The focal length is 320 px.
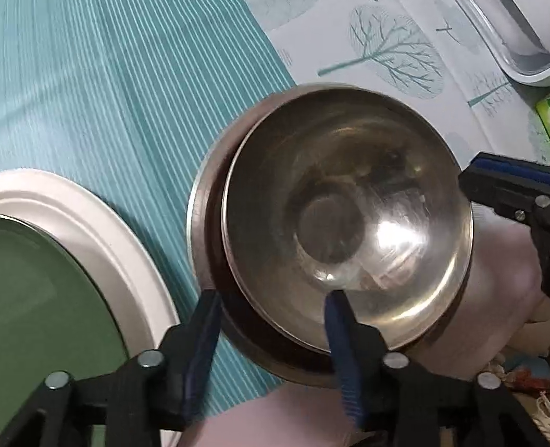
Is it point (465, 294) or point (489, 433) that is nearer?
point (489, 433)

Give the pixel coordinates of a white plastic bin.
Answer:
[547, 63]

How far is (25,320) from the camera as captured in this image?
5.40 inches

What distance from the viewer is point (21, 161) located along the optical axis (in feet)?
0.55

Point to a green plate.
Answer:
(10, 319)

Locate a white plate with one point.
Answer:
[98,209]

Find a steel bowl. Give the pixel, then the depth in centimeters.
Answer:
(349, 230), 15.6 centimeters

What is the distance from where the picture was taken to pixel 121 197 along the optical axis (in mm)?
178

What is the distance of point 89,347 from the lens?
0.14 m

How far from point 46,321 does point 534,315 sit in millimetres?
386

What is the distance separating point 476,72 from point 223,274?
29.0cm

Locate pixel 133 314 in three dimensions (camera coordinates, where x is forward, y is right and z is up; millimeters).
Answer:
(158, -77, -50)

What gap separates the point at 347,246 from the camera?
15.6 centimetres

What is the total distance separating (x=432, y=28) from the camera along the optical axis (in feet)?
0.77

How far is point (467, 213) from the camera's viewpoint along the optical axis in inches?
5.56

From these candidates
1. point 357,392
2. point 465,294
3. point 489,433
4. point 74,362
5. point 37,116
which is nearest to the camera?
point 489,433

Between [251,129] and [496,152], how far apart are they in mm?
232

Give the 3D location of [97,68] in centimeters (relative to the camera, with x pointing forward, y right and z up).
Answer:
(18.2, -12.6, 11.0)

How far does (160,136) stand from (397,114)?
0.14 metres

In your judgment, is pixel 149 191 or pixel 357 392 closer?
pixel 357 392

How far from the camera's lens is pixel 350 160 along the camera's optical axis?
5.86 inches
